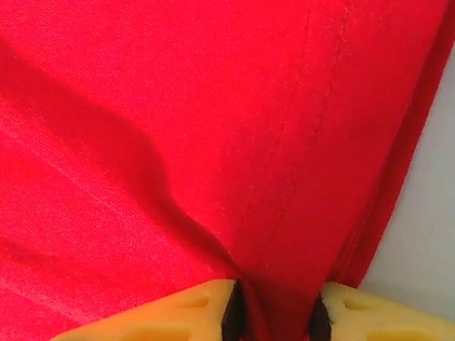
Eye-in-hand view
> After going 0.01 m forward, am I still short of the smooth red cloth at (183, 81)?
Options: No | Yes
Yes
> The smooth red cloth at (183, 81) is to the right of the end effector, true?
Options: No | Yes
No
